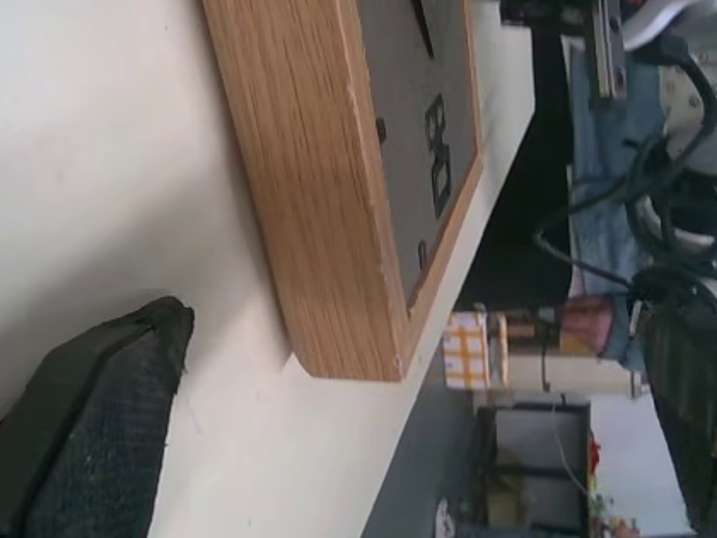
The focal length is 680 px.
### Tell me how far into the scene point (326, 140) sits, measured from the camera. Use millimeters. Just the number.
119

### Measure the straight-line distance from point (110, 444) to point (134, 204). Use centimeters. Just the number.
4.0

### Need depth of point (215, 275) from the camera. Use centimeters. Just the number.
12.2

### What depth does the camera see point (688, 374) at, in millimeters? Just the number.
85

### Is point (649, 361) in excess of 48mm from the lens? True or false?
true

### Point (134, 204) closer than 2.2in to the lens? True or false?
false

